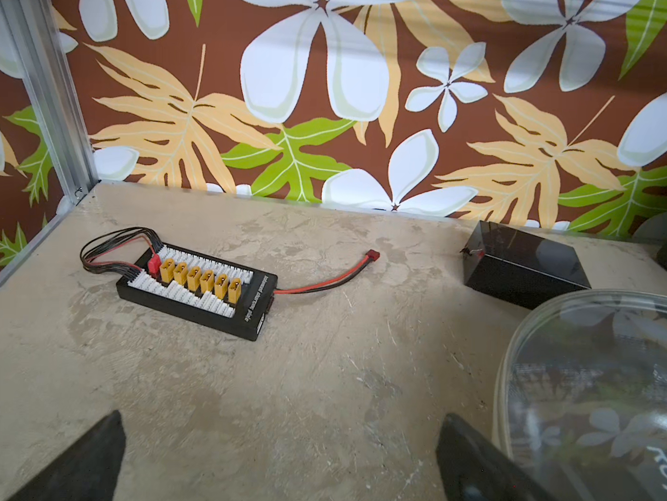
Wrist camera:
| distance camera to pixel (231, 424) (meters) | 0.222 |
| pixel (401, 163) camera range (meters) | 0.481 |
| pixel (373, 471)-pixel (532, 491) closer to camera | pixel (532, 491) |
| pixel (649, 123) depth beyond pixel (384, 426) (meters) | 0.233 |
